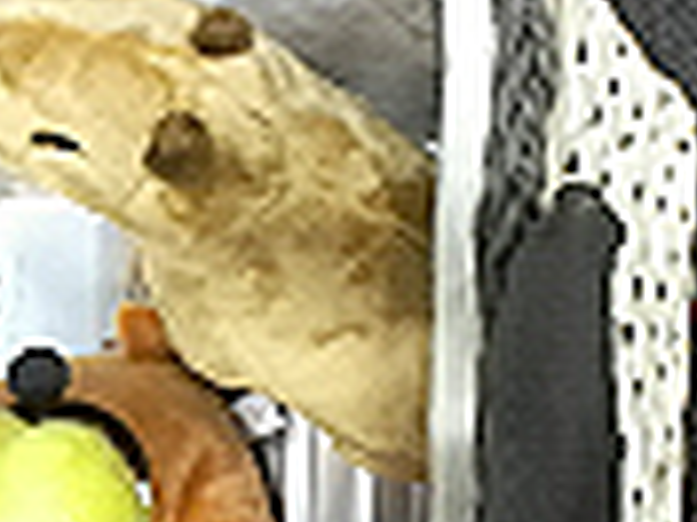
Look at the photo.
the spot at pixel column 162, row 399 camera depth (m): 0.222
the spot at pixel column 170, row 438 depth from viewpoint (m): 0.213
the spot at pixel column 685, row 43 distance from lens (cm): 27.4
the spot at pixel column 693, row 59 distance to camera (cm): 27.2
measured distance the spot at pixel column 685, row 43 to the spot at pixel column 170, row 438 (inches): 9.6
